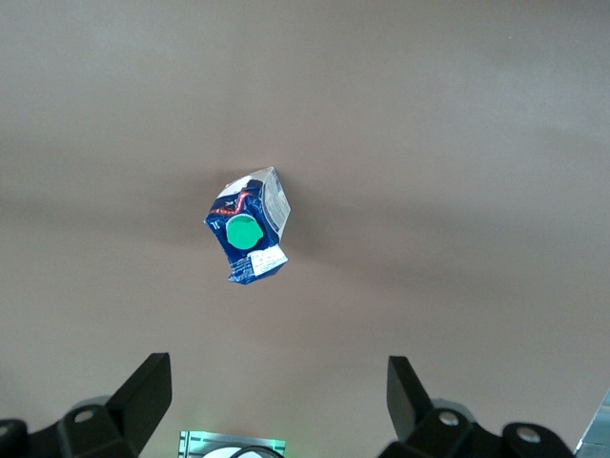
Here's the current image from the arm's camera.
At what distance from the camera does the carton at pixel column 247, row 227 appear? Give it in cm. About 35 centimetres from the camera.
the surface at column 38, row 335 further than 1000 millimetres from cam no
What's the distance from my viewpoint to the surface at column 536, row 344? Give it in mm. That's 639 millimetres.
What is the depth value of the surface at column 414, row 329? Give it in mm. I'd say 618 millimetres.
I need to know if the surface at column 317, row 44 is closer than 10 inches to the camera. no
